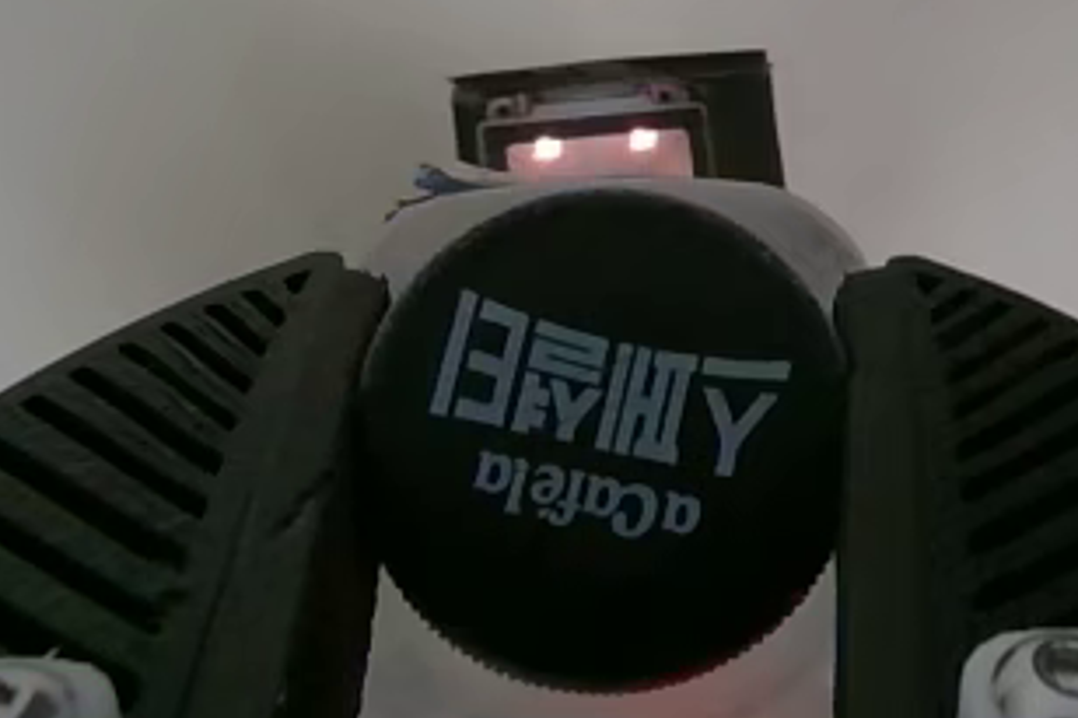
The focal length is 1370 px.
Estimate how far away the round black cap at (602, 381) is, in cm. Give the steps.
Actual size ≈ 3.9 cm
Endpoints: (602, 190), (602, 688)
Apparent size = 688 - 190 = 498 px
Depth = focal length · actual size / apparent size = 1370 · 3.9 / 498 = 10.7 cm
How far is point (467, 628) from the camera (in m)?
0.10
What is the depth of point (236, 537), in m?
0.09
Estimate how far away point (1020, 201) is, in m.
0.32
